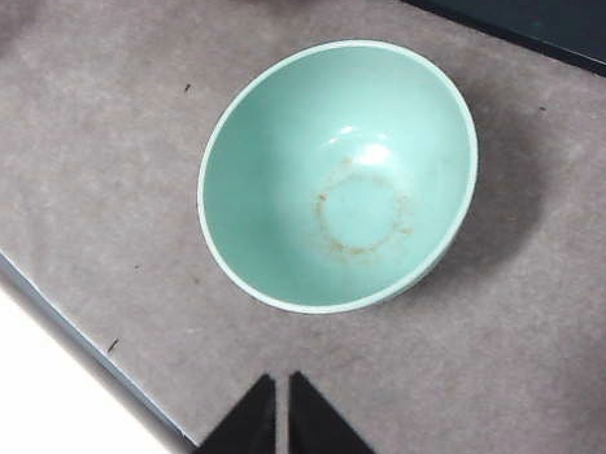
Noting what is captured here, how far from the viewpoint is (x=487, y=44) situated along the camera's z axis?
296mm

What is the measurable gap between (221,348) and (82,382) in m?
0.086

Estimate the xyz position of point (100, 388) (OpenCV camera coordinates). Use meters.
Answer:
(-0.110, 0.088, 0.310)

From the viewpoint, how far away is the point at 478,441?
24.4 centimetres

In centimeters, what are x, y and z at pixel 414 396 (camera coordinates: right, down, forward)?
(4.9, 7.5, 25.8)

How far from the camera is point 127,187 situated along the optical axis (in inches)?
13.61

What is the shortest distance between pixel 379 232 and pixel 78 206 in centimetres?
18.9

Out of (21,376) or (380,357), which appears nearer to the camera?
(380,357)

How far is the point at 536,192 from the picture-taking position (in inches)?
10.51

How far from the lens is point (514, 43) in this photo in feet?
0.957

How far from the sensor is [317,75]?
26.5cm

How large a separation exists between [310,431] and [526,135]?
22.2cm

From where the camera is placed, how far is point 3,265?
1.198ft

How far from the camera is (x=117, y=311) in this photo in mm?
322

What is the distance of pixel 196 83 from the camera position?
351 mm

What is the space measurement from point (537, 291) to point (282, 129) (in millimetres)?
136

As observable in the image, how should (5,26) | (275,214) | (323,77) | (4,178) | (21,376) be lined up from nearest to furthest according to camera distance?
(323,77) < (275,214) < (21,376) < (4,178) < (5,26)

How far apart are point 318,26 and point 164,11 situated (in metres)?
0.110

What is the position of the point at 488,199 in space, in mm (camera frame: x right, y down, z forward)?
(85, -13, 273)

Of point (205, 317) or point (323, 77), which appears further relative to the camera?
point (205, 317)

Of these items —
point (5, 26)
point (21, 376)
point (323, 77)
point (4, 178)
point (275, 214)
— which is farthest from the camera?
point (5, 26)

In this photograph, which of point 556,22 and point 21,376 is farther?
point 21,376

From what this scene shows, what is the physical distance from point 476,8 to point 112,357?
0.261 m
